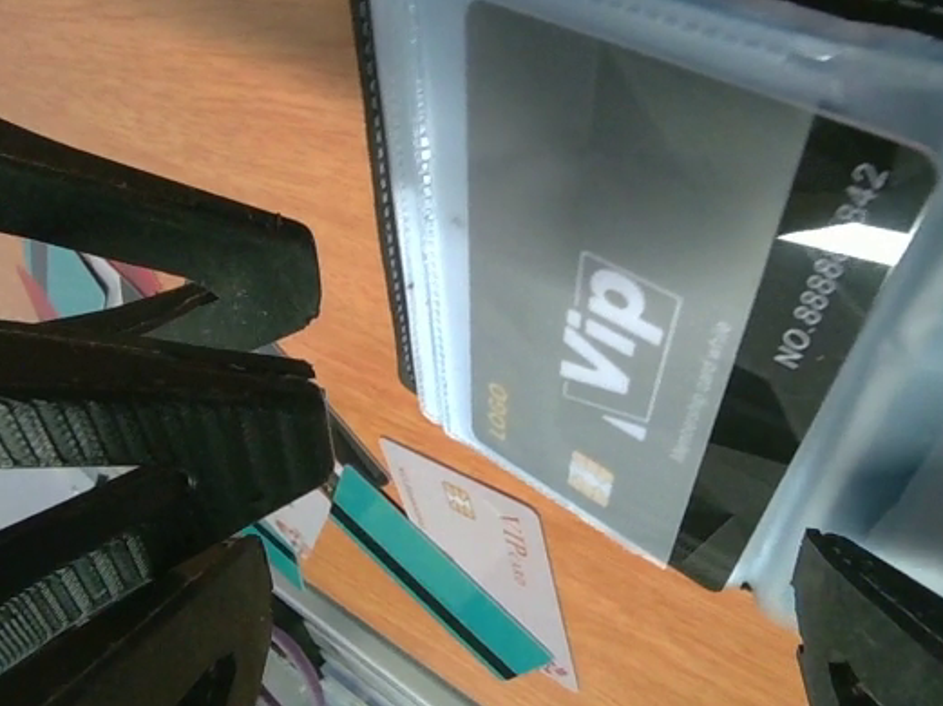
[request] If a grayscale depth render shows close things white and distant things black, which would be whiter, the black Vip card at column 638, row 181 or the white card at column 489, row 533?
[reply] the black Vip card
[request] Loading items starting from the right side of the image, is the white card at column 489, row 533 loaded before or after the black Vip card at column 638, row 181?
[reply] after
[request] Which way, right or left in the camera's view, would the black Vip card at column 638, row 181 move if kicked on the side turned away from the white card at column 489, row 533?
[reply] left
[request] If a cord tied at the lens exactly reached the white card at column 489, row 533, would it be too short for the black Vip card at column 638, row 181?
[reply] no
